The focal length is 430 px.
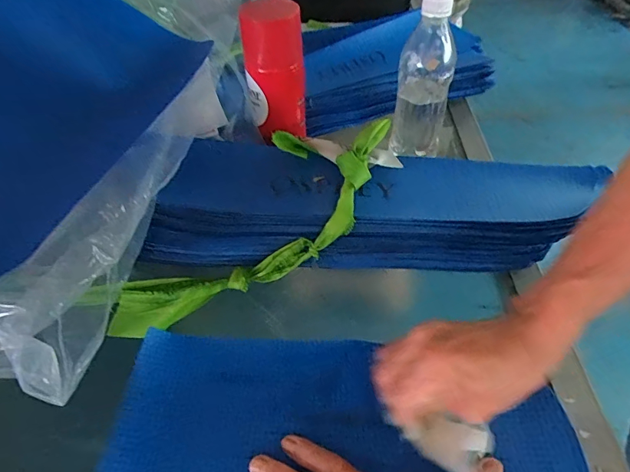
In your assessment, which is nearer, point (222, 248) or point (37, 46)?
point (222, 248)

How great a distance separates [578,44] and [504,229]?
2.048m

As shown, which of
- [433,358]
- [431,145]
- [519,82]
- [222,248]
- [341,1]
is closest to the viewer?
[433,358]

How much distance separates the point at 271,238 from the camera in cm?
42.6

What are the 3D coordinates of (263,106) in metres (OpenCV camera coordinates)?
(-0.056, -0.141, 0.470)

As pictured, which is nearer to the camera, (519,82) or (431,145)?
(431,145)

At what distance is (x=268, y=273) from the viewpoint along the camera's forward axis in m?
0.433

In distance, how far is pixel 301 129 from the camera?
508 millimetres

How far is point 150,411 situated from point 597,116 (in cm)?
202.1

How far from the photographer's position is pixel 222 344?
392 millimetres

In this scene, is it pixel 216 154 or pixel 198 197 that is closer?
pixel 198 197

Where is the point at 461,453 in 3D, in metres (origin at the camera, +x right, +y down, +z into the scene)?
(0.108, 0.160, 0.317)

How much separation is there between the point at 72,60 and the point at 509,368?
632 mm

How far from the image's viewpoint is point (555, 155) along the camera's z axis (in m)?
1.714

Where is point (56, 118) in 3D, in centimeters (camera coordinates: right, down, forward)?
(-39.2, -17.9, 65.4)

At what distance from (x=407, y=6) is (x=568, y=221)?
629 millimetres

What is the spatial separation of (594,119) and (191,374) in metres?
1.966

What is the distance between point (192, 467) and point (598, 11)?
2.529 metres

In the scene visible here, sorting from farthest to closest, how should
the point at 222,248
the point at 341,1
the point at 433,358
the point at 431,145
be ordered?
the point at 341,1 > the point at 431,145 > the point at 222,248 > the point at 433,358

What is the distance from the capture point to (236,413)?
354 mm

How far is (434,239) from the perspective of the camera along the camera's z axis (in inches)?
16.18

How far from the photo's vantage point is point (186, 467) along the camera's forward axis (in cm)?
32.8

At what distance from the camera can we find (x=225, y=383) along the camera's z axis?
370 millimetres
